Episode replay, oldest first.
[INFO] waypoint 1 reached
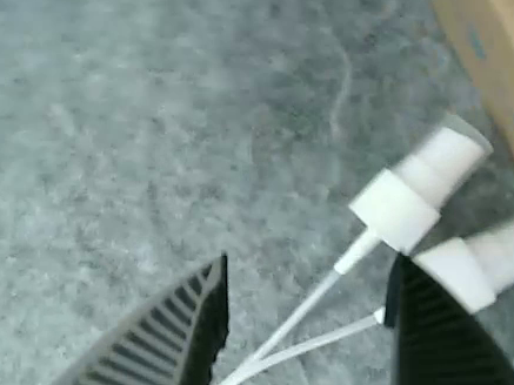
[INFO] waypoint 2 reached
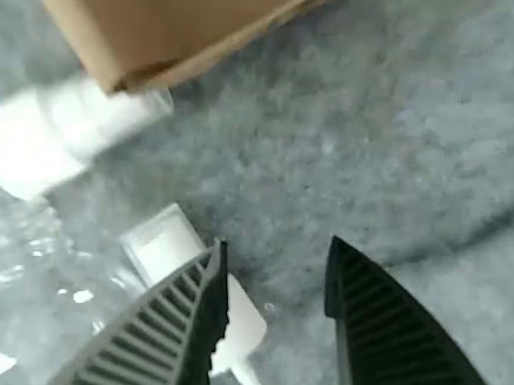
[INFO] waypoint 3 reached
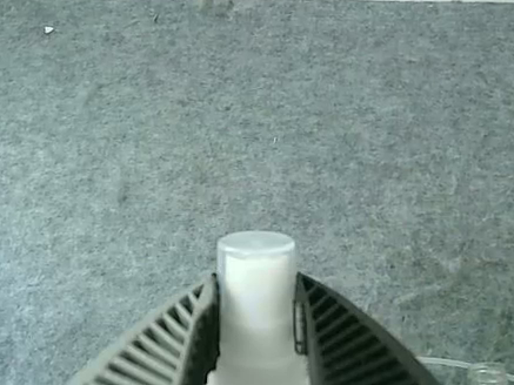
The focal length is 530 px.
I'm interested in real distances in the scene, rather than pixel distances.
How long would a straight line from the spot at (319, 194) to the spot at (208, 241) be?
8.2 cm
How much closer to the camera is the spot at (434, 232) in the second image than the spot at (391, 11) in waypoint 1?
6.0 cm
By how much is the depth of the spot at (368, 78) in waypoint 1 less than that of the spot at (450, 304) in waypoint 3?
13.1 cm
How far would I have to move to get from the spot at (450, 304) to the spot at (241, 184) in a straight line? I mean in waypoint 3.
15.5 cm
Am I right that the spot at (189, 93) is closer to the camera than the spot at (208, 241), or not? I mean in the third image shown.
no
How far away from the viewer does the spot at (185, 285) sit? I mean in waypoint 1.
11.8 cm
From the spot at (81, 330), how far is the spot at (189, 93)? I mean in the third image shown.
19.2 cm
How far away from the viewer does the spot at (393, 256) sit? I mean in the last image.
34.1 cm
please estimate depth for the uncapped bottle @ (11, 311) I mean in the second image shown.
15.0 cm
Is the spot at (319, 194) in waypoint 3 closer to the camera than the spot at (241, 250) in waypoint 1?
no
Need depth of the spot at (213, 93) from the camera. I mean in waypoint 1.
19.9 cm
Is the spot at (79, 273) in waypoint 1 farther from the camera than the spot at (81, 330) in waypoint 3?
no
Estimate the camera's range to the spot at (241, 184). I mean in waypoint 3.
36.9 cm
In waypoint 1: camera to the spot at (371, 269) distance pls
18.3 cm
